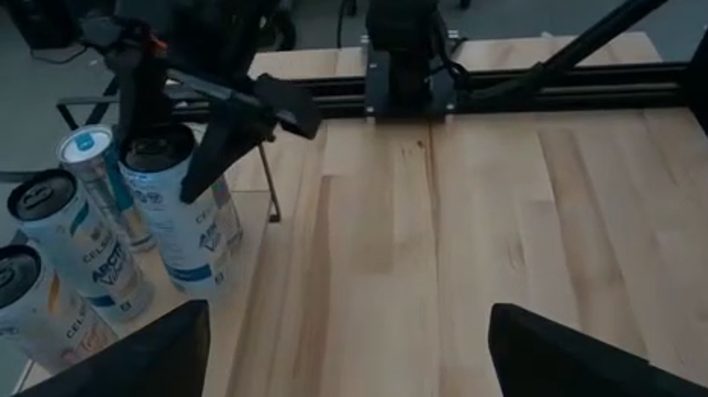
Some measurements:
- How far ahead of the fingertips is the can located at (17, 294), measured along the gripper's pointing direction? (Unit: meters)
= 0.190
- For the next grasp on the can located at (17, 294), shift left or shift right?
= left
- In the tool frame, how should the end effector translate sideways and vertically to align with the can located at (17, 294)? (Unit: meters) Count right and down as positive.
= [-0.207, 0.084]
